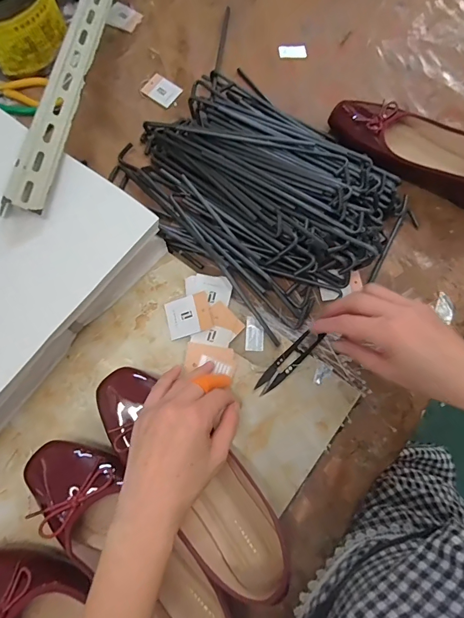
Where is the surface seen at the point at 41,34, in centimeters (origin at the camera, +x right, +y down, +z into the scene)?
(-24.8, -35.8, 49.1)

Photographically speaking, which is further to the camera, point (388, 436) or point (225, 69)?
point (225, 69)

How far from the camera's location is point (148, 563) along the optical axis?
0.27 metres

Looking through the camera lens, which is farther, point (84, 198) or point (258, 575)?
point (84, 198)

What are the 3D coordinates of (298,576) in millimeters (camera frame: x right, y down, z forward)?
(66, 264, 371)

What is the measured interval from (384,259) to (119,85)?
0.44 m

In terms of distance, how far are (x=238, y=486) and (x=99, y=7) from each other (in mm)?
583

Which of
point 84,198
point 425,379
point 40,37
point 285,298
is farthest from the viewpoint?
point 40,37

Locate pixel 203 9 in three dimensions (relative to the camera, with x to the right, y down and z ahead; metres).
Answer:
(-0.043, -0.454, 0.570)

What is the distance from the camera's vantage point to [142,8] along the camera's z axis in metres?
0.57

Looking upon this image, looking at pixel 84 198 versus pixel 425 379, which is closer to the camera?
pixel 425 379

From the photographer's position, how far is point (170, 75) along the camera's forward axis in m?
0.55

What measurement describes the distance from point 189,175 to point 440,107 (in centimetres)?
37.8

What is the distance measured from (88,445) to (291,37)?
0.62 meters

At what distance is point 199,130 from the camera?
18.91 inches

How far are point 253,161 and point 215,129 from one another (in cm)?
7.0

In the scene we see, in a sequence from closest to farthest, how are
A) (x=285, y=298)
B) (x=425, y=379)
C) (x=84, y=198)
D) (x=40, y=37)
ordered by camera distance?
(x=425, y=379), (x=84, y=198), (x=285, y=298), (x=40, y=37)

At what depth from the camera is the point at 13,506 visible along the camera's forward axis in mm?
383

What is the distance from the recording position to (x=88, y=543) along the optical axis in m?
0.36

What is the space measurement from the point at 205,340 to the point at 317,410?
14.4 cm

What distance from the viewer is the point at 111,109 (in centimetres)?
52.0

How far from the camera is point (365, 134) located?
0.49 meters

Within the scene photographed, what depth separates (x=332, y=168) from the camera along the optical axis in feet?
1.49
